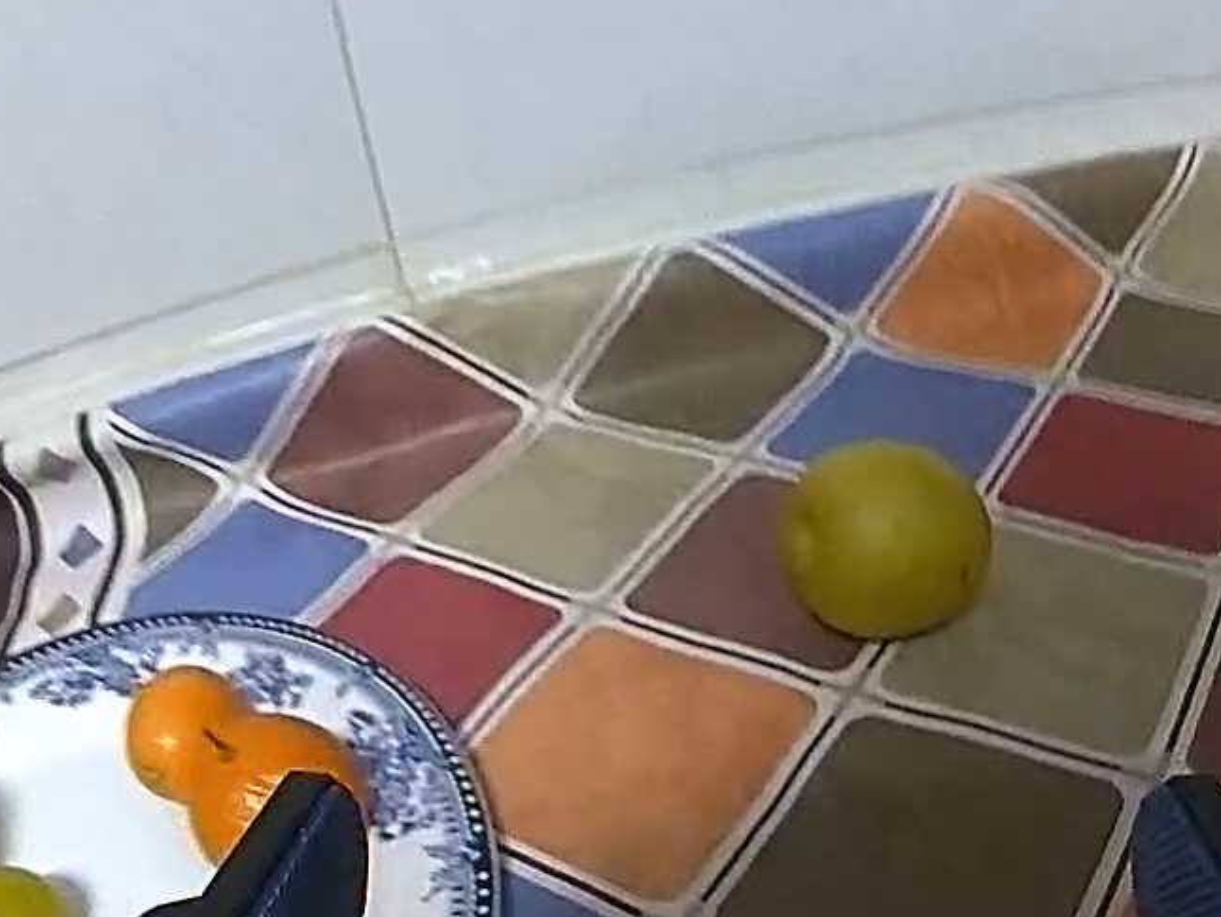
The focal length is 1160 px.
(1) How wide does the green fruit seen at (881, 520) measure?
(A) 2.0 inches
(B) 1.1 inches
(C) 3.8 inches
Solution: (A) 2.0 inches
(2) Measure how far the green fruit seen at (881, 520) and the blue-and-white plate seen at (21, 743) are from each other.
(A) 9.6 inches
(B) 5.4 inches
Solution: (A) 9.6 inches
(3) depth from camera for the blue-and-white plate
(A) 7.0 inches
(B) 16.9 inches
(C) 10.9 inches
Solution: (C) 10.9 inches
